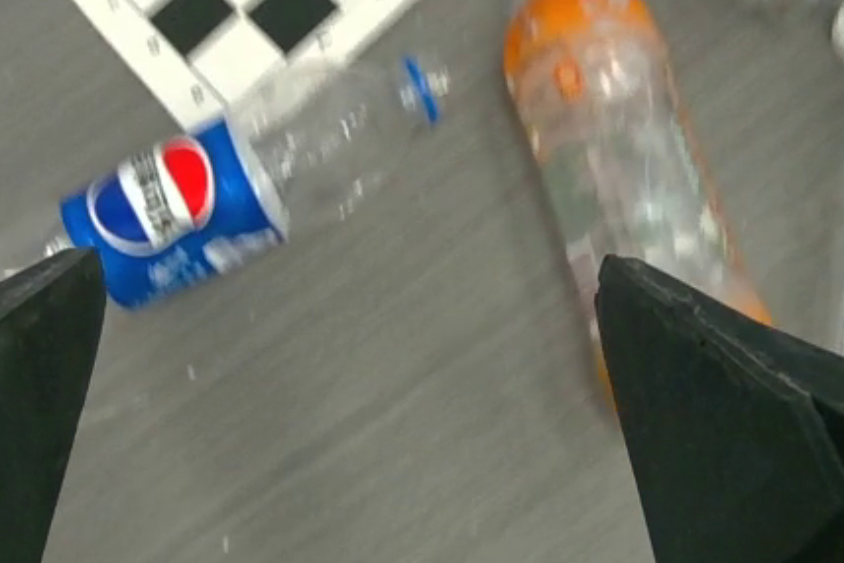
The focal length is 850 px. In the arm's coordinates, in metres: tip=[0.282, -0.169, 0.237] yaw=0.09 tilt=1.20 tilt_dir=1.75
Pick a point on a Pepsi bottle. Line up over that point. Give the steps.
Pepsi bottle: at (266, 174)
Going straight down, the gripper lands at: (460, 371)
Gap right in the image ≈ -0.071 m
Gap up in the image ≈ 0.075 m
Image right, in the arm's axes = (cos(yaw), sin(yaw)) = (cos(0.09), sin(0.09)) = (0.996, 0.090)
Image up, in the arm's axes = (-sin(yaw), cos(yaw)) = (-0.090, 0.996)
Move = gap right × image right + gap up × image up = -0.071 × (0.996, 0.090) + 0.075 × (-0.090, 0.996) = (-0.077, 0.068) m
Target = tip + move = (0.282, -0.169) + (-0.077, 0.068) = (0.205, -0.101) m
Length of the move = √((-0.077)² + 0.068²) = 0.103 m
Lined up before moving (within 0.02 m)? 0.103 ≥ 0.02, so no
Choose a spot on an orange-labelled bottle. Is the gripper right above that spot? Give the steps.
Orange-labelled bottle: at (585, 60)
Going straight down, the gripper lands at: (460, 371)
Gap right in the image ≈ 0.057 m
Gap up in the image ≈ 0.107 m
Image right, in the arm's axes = (cos(yaw), sin(yaw)) = (cos(0.09), sin(0.09)) = (0.996, 0.090)
Image up, in the arm's axes = (-sin(yaw), cos(yaw)) = (-0.090, 0.996)
Move = gap right × image right + gap up × image up = 0.057 × (0.996, 0.090) + 0.107 × (-0.090, 0.996) = (0.047, 0.112) m
Target = tip + move = (0.282, -0.169) + (0.047, 0.112) = (0.329, -0.057) m
Length of the move = √(0.047² + 0.112²) = 0.121 m
Lined up (within 0.02 m)? 0.121 ≥ 0.02, so no
